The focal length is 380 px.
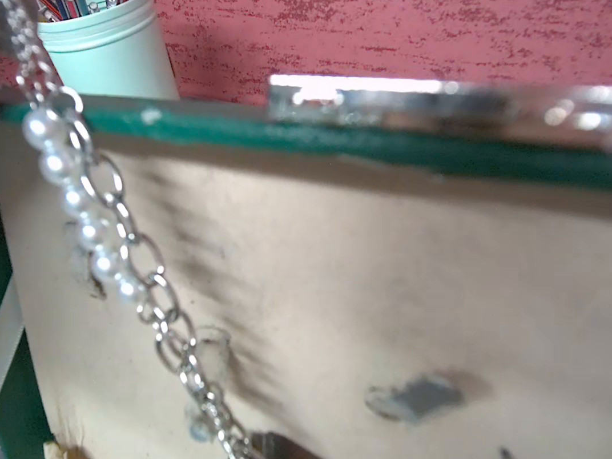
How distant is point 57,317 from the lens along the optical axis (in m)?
0.11

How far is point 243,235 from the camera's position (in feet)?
0.24

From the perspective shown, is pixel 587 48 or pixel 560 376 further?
pixel 587 48

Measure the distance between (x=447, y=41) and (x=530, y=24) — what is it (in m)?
0.06

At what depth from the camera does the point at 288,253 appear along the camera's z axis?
72mm

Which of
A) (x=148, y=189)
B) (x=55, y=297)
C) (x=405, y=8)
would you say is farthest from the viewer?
(x=405, y=8)

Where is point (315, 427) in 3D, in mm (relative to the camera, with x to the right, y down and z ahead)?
(2, 40, 83)

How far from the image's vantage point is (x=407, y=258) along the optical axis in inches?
2.50

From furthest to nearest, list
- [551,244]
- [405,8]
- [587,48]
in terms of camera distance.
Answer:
[405,8], [587,48], [551,244]

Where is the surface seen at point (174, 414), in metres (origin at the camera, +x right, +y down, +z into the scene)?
(-0.036, 0.048, 0.101)

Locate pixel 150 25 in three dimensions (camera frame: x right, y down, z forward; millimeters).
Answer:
(-142, -171, 335)

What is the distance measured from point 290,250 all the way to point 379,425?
0.04 meters

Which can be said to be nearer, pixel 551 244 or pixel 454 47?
pixel 551 244

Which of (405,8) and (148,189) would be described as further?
(405,8)

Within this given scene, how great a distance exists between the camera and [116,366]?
105mm

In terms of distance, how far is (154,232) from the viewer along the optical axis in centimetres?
8.2

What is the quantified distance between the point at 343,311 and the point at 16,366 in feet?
0.39

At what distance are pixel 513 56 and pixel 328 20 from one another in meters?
0.18

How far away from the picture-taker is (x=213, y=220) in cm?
7.4

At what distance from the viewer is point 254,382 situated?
86mm

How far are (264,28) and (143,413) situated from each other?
0.44 m

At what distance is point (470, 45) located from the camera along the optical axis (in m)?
0.38

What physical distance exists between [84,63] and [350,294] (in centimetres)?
34.4
